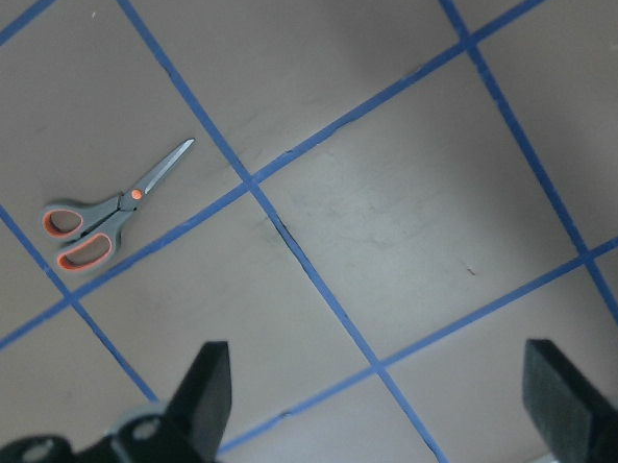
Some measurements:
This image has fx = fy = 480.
Quick check: fingertips to the scissors, along the approach axis, how far? Answer in cm. A rough figure will do. Tell me briefly.

32 cm in the pointing direction.

Operator question: how far should I jog the arm left/right and up/down to center on the scissors? Answer in cm. A rough figure will do. Tell me briefly.

Needs 25 cm left and 1 cm up to point at the scissors.

